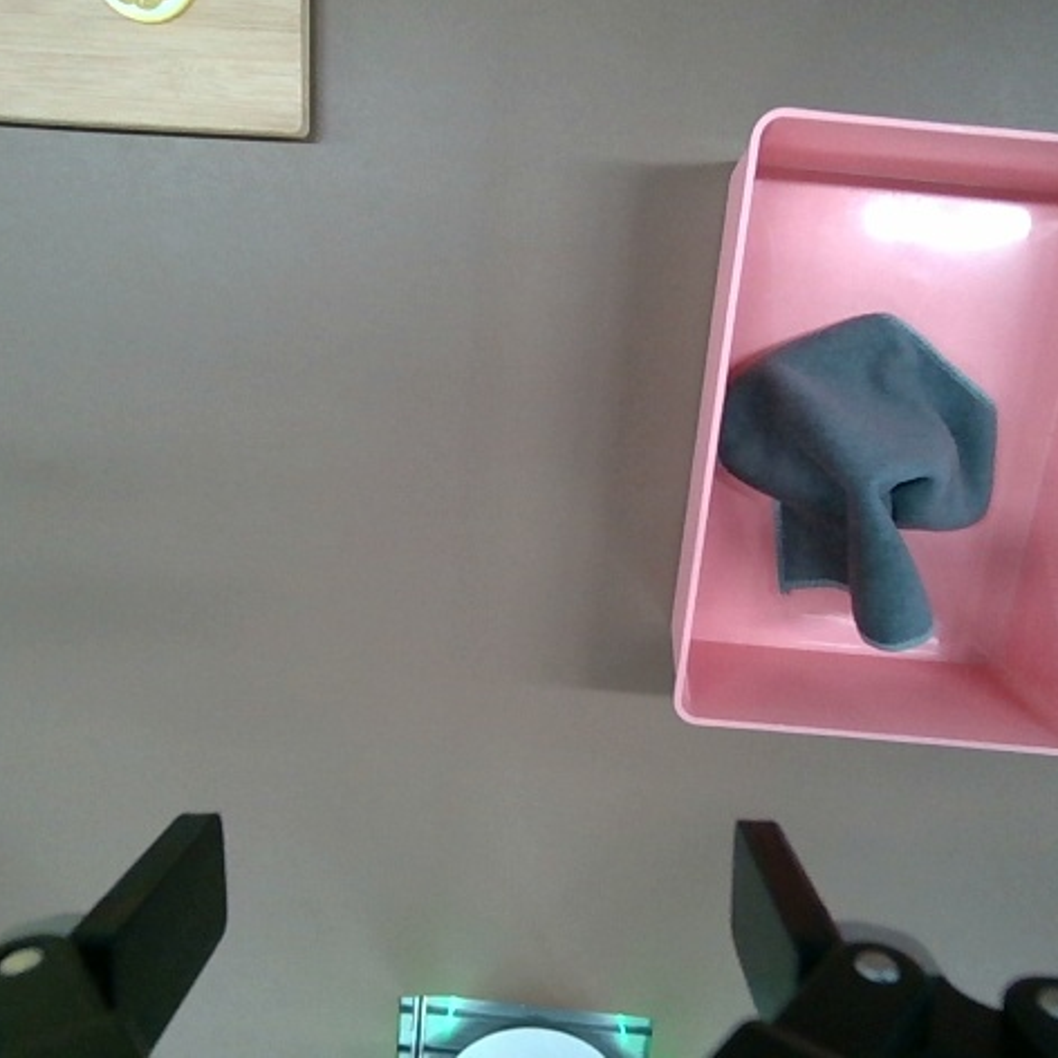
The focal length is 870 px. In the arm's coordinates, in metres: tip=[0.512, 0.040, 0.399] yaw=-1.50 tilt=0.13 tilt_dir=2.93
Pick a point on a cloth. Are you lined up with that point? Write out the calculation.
Cloth: at (868, 440)
Going straight down, the gripper lands at: (542, 468)
Error right in the image: about 0.182 m
Error up in the image: about 0.027 m
Image right, in the arm's axes = (cos(yaw), sin(yaw)) = (cos(-1.50), sin(-1.50)) = (0.071, -0.997)
Image up, in the arm's axes = (-sin(yaw), cos(yaw)) = (0.997, 0.071)
Move = error right * image right + error up * image up = 0.182 * (0.071, -0.997) + 0.027 * (0.997, 0.071) = (0.040, -0.180) m
New position = tip + move = (0.512, 0.040) + (0.040, -0.180) = (0.552, -0.140) m
Length of the move = sqrt(0.040^2 + (-0.180)^2) = 0.184 m
Lined up (within 0.02 m)? 0.184 >= 0.02, so no
